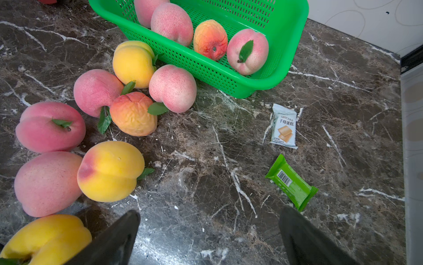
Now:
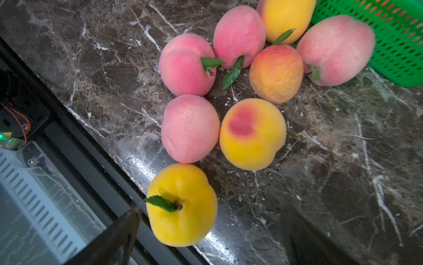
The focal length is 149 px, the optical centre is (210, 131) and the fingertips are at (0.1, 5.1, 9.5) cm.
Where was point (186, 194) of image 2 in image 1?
[37, 246]
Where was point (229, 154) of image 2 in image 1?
[87, 194]
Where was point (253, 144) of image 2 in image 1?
[97, 182]
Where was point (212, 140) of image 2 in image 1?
[67, 187]
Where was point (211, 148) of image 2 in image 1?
[75, 193]
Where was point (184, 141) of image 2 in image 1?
[31, 198]
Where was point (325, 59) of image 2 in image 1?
[161, 98]
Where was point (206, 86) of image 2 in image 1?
[68, 139]
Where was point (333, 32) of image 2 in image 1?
[158, 79]
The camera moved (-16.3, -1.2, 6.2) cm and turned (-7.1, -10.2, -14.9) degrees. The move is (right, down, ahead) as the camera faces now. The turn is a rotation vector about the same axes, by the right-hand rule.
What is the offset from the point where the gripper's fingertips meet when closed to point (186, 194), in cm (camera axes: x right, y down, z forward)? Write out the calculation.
Same point in image 1: (37, 246)
Lens distortion: small
Without the rotation = (37, 246) rotated by (7.1, 10.2, 14.9) degrees = (81, 170)
Parallax in x = 81 - 186 = -105 px
Pixels from centre = 81 - 210 = -129 px
Depth = (focal length * move right - pixels from centre * move ahead) / parallax = (149 * (-16.3) - (-129) * 6.2) / (-105) = (-2428.7 - (-799.8)) / (-105) = -1628.9 / (-105) = 15.5 cm
Right of the camera ≈ -2.6 cm
Down from the camera ≈ 6.1 cm
Offset = (right, down, depth) - fingertips = (-2.6, 6.1, 15.5) - (0.1, 5.1, 9.5) = (-2.7, 1.0, 6.0) cm
Between the fingers? no
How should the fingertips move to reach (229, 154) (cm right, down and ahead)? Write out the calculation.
Same point in image 1: (87, 194)
Lens distortion: small
Without the rotation = (87, 194) rotated by (7.1, 10.2, 14.9) degrees = (121, 142)
Parallax in x = 121 - 229 = -108 px
Pixels from centre = 121 - 210 = -89 px
Depth = (focal length * move right - pixels from centre * move ahead) / parallax = (149 * (-16.3) - (-89) * 6.2) / (-108) = (-2428.7 - (-551.8)) / (-108) = -1876.9 / (-108) = 17.4 cm
Right of the camera ≈ 2.2 cm
Down from the camera ≈ 2.5 cm
Offset = (right, down, depth) - fingertips = (2.2, 2.5, 17.4) - (0.1, 5.1, 9.5) = (2.1, -2.6, 7.9) cm
Between the fingers? no
